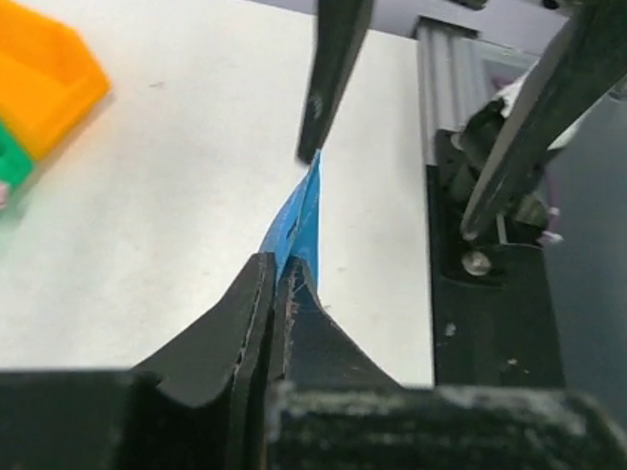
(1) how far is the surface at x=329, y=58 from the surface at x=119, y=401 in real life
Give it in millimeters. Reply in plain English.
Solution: Measured in 3D, the distance from the surface at x=119, y=401 to the surface at x=329, y=58 is 151 millimeters.
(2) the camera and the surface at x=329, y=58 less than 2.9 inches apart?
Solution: no
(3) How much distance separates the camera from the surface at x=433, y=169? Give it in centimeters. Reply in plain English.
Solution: From where the picture was taken, the surface at x=433, y=169 is about 67.1 centimeters away.
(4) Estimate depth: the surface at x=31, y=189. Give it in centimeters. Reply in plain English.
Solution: From where the picture was taken, the surface at x=31, y=189 is about 54.5 centimeters away.
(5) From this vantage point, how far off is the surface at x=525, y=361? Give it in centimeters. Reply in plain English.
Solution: Relative to the camera, the surface at x=525, y=361 sits at a depth of 58.1 centimeters.
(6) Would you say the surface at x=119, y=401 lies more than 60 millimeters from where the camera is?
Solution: no
